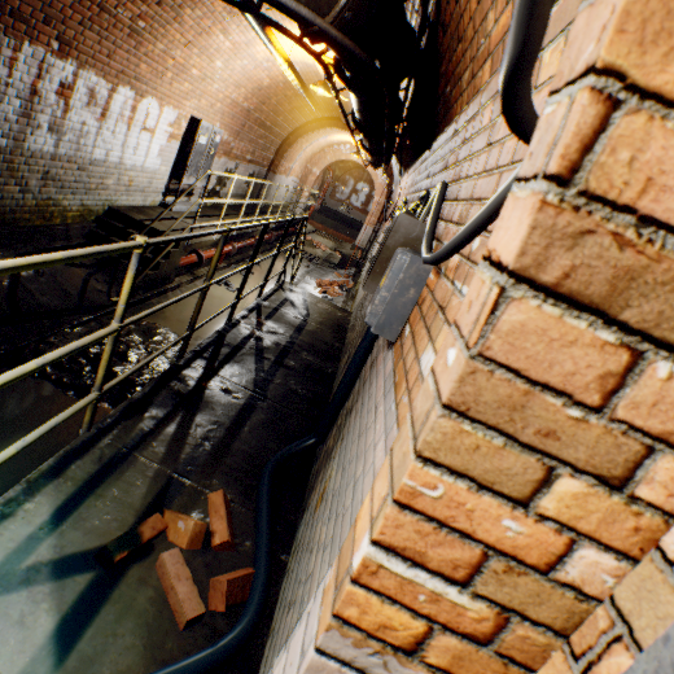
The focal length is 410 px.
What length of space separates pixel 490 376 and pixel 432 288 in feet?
4.10

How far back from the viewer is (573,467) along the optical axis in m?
0.51

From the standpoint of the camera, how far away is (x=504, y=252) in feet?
1.54

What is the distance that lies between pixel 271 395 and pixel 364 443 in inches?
83.7

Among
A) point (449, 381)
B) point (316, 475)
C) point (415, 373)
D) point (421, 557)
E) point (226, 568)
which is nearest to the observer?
point (449, 381)

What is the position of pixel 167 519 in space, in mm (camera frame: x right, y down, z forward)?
(-889, 946, 2152)

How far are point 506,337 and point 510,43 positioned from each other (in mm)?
403

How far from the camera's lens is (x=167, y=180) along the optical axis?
824 cm

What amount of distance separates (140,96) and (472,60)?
6.16m

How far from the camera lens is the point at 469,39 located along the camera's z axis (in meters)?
1.99

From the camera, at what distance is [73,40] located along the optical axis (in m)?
4.52

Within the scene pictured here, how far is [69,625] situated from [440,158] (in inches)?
124

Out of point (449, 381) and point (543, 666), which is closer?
point (449, 381)

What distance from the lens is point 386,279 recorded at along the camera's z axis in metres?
1.91

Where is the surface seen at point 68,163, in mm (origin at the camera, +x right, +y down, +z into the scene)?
(-3782, -2433, 5449)

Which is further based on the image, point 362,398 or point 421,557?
point 362,398

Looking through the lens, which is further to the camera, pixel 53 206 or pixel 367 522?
pixel 53 206

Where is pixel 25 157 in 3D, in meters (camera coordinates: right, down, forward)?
(-3.85, -2.22, 4.74)

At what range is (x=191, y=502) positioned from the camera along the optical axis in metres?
2.34

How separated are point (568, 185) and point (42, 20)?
591cm

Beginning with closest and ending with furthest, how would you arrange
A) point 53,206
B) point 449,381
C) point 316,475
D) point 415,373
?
point 449,381 < point 415,373 < point 316,475 < point 53,206

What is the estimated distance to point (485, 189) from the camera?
4.50 ft

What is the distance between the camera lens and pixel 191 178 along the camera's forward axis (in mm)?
8509
